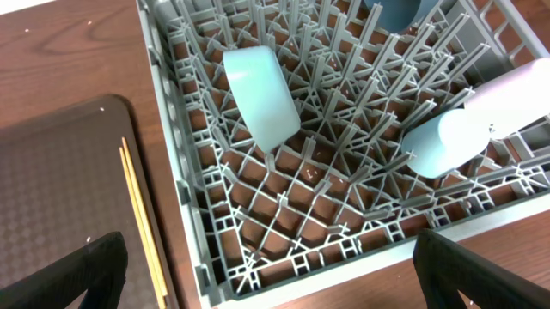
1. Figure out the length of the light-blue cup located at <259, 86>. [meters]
About 0.101 metres
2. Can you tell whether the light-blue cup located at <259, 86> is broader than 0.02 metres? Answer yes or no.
Yes
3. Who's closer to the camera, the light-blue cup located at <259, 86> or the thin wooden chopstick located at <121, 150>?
The light-blue cup
